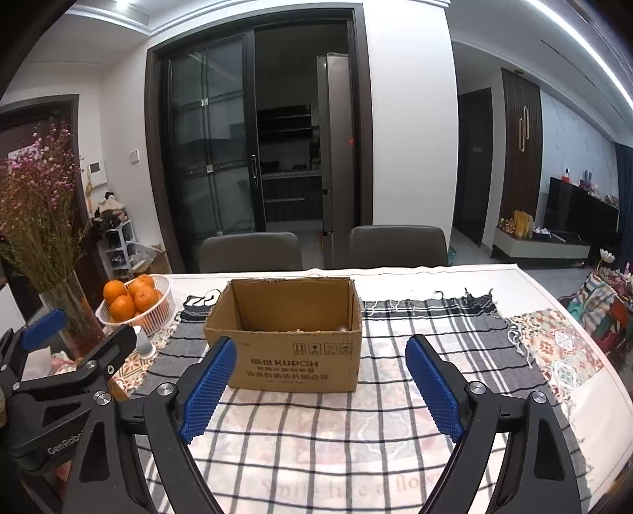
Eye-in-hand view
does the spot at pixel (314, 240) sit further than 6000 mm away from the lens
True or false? False
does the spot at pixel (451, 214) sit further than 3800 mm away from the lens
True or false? False
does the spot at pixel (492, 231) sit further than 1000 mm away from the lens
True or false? True
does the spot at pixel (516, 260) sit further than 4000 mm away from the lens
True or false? False
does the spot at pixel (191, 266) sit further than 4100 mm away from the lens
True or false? False
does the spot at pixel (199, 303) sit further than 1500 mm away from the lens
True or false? False
